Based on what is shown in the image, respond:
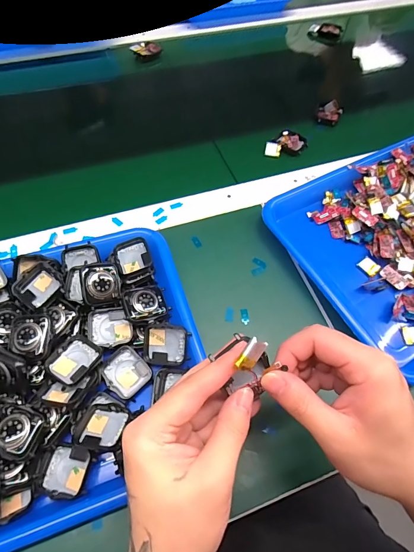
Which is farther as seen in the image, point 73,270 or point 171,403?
point 73,270

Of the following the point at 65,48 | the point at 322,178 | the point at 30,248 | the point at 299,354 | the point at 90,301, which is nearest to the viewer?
the point at 299,354

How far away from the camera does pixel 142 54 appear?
1.976 ft

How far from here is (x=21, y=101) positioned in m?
0.92

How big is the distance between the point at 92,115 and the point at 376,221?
0.99m

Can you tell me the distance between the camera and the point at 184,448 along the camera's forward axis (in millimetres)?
200

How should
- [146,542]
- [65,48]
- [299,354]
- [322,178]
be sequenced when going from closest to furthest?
1. [146,542]
2. [299,354]
3. [322,178]
4. [65,48]

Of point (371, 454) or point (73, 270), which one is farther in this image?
point (73, 270)

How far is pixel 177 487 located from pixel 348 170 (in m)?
0.41

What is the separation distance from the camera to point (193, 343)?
1.049 ft

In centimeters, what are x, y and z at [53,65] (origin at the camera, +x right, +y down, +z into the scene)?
(-28.9, -39.6, 63.6)

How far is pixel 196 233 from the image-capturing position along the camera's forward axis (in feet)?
1.35

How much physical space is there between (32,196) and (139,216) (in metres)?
0.31

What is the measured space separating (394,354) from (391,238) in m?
0.13

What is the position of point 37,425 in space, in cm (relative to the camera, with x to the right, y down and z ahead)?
(-13.6, 12.0, 27.1)

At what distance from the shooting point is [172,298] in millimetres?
346

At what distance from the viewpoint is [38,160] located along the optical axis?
1.01m

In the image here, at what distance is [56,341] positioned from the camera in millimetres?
306

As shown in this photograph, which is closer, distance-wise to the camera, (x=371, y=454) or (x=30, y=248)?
(x=371, y=454)

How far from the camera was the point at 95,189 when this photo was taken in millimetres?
636

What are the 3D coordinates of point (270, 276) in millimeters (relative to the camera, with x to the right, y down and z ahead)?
(74, 0, 390)

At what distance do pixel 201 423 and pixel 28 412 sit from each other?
148 millimetres

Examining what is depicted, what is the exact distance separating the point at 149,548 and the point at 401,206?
1.472ft
